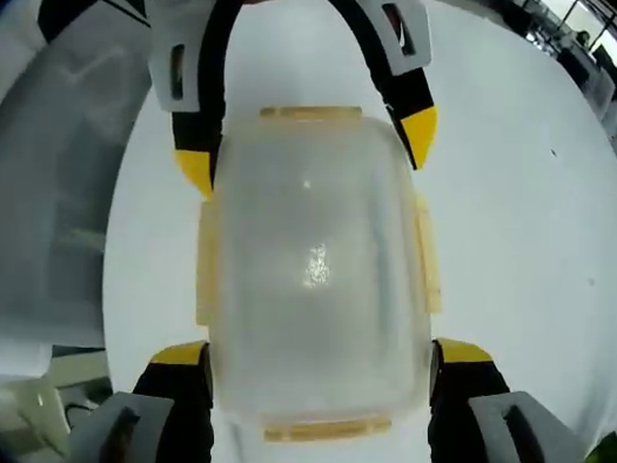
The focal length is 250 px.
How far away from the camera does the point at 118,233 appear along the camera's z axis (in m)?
0.18

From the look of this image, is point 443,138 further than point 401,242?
Yes

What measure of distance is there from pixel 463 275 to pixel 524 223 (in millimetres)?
112

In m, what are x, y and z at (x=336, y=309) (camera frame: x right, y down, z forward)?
(0.015, 0.042, 0.128)

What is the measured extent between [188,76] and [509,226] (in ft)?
0.94

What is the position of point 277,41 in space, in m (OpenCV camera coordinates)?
(-0.043, -0.251, 0.259)

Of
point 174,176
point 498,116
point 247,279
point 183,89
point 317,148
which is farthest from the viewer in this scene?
point 498,116

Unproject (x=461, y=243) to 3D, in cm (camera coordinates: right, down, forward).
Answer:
(13.2, 1.2, 18.7)

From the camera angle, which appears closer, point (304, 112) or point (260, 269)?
point (260, 269)

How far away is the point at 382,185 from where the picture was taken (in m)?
0.15

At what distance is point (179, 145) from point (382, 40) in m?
0.12

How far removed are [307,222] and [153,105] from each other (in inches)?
9.96

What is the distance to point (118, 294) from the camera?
0.559 ft

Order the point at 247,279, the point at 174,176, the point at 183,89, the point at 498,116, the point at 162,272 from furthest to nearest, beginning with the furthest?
1. the point at 498,116
2. the point at 174,176
3. the point at 162,272
4. the point at 247,279
5. the point at 183,89

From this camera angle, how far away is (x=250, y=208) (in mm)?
139

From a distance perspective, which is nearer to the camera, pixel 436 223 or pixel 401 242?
pixel 401 242

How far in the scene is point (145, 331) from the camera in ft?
0.54

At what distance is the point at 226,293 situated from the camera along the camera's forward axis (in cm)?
12.6

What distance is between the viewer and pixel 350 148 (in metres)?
0.15

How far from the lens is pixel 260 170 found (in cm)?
14.4

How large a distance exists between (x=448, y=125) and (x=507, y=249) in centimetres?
14.6

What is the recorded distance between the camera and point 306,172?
146 millimetres

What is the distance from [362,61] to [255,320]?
29.7 cm
